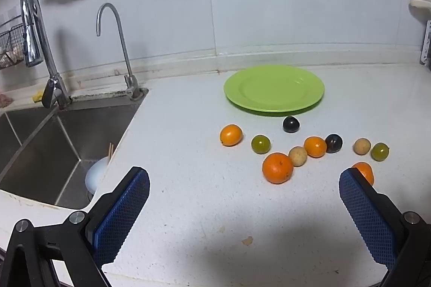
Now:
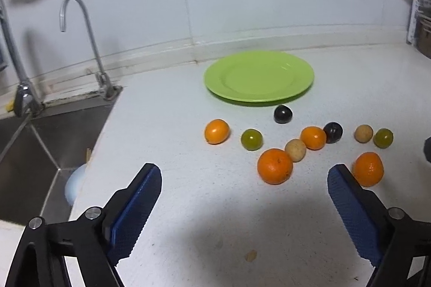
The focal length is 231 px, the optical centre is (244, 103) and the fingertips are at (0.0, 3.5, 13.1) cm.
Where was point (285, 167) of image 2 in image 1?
[286, 169]
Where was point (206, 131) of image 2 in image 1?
[222, 134]
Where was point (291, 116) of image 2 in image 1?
[298, 126]
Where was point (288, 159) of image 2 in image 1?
[289, 162]
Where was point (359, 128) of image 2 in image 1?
[358, 141]
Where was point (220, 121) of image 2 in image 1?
[235, 126]
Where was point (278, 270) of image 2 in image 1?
[269, 255]
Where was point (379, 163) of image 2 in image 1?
[370, 173]
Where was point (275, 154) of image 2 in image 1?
[278, 157]
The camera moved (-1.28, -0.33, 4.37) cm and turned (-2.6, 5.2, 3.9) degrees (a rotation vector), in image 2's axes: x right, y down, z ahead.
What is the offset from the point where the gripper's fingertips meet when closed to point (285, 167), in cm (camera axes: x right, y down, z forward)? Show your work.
Same point in image 1: (286, 169)
Lens distortion: small
Without the rotation = (286, 169) rotated by (2.6, -5.2, -3.9) degrees = (268, 155)
Disparity in x = 268 - 285 = -17 px
Pixels from centre = 268 - 244 = 24 px
Depth = (focal length * move right - pixels from centre * move ahead) / disparity = (231 * (-1.28) - 24 * 4.37) / (-17) = (-295.68 - 104.88) / (-17) = -400.56 / (-17) = 23.6 cm
Right of the camera: about 4.4 cm
Down from the camera: about 6.9 cm
From the fingertips = (right, down, depth) - fingertips = (4.4, 6.9, 23.6) - (0.0, 3.5, 13.1) = (4.4, 3.4, 10.5) cm
Is that point where the fingertips would close? no
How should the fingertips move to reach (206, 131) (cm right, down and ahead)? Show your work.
Same point in image 1: (222, 134)
Lens distortion: small
Without the rotation = (222, 134) rotated by (2.6, -5.2, -3.9) degrees = (203, 126)
Disparity in y = 126 - 131 = -5 px, too small to triangulate
Depth by eye: about 31.2 cm
Right of the camera = (x - centre x) * depth / focal length = (206 - 244) * 31.2 / 231 = -5.1 cm
Down from the camera = (y - centre y) * depth / focal length = (131 - 103) * 31.2 / 231 = 3.8 cm
From the fingertips = (right, down, depth) - fingertips = (-5.1, 3.8, 31.2) - (0.0, 3.5, 13.1) = (-5.1, 0.3, 18.1) cm
Is that point where the fingertips would close? no
